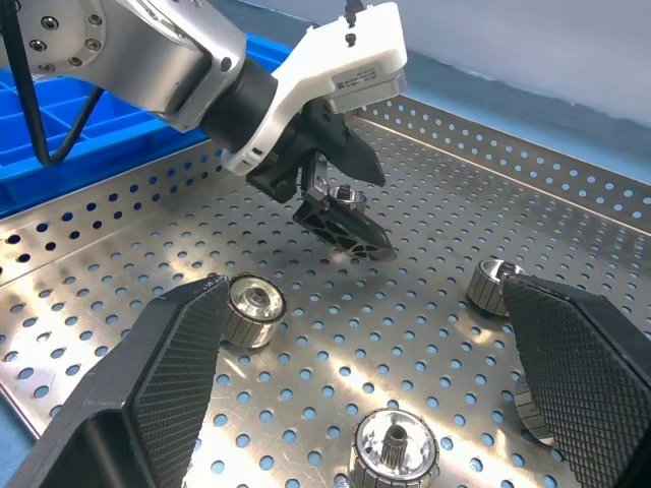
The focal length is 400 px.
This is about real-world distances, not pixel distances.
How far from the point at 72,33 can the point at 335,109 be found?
13.3 cm

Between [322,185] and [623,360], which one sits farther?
[322,185]

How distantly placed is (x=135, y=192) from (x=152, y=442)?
25.6cm

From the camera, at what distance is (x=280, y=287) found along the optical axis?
0.859ft

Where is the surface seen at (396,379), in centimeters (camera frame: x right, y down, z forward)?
(4.3, 7.6, 22.1)

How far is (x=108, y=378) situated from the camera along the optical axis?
0.202 ft

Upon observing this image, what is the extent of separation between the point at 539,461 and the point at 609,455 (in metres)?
0.16

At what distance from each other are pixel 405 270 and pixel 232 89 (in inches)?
6.72

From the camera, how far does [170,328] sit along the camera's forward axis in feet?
0.24

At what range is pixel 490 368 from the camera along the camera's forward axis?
9.21 inches

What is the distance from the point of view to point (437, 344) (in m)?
0.24

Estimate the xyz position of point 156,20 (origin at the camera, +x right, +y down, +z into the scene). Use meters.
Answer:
(-0.074, -0.102, 0.181)

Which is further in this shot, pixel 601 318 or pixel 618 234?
pixel 618 234

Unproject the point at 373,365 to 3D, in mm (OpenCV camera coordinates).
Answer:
(31, 69, 227)

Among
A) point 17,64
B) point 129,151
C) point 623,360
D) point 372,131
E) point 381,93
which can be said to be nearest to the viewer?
point 623,360

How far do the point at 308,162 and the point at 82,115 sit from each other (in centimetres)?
13.9

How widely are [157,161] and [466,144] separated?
0.30m

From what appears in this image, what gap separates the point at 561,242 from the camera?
0.34 meters

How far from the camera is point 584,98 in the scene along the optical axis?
1.823ft

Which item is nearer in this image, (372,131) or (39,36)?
(39,36)

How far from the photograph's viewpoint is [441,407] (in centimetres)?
21.2

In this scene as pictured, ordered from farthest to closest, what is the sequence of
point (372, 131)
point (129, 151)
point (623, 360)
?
point (372, 131)
point (129, 151)
point (623, 360)

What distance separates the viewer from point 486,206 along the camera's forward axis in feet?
1.22
